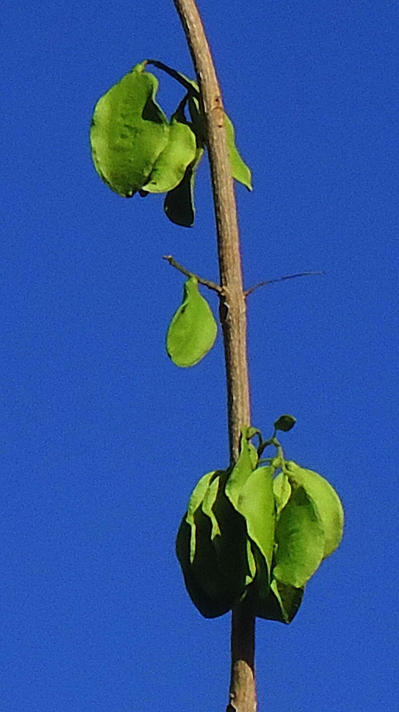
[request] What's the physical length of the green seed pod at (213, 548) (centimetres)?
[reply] 4.8 cm.
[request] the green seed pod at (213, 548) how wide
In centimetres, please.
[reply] 2.4 cm.
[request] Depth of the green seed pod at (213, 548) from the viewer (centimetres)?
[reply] 68.8 cm.
